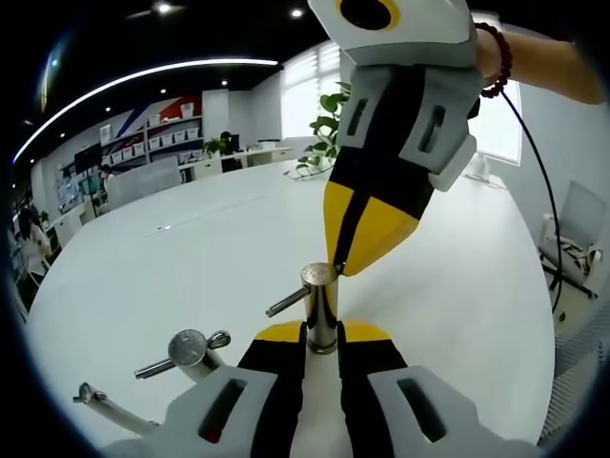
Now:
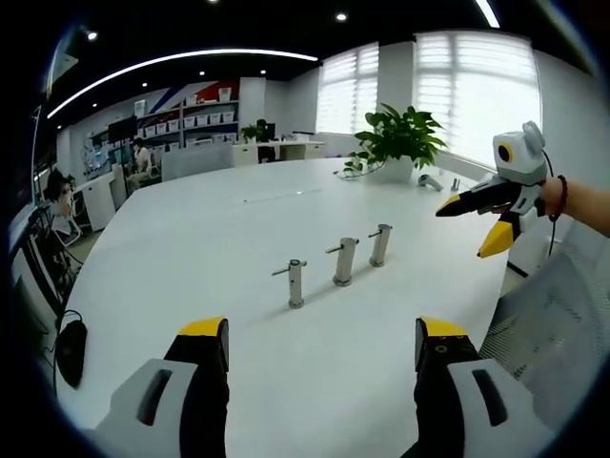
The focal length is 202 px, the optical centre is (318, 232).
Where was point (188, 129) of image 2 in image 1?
[153, 150]
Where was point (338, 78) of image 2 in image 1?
[300, 80]
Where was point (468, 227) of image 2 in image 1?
[475, 222]
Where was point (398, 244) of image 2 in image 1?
[373, 280]
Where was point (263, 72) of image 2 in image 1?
[224, 82]
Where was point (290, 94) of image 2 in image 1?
[253, 103]
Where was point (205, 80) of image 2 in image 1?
[168, 98]
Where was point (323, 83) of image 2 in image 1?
[285, 87]
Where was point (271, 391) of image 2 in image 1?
out of view
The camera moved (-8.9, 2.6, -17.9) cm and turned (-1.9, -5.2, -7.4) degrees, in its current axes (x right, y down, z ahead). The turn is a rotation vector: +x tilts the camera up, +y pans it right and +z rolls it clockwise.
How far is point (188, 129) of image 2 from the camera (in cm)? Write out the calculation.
Same point in image 1: (153, 150)
Lens distortion: too large to triangulate
Depth by eye ~ 359.8 cm
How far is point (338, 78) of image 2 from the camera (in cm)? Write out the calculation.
Same point in image 1: (300, 80)
Lens distortion: too large to triangulate
Depth by eye ~ 306.0 cm
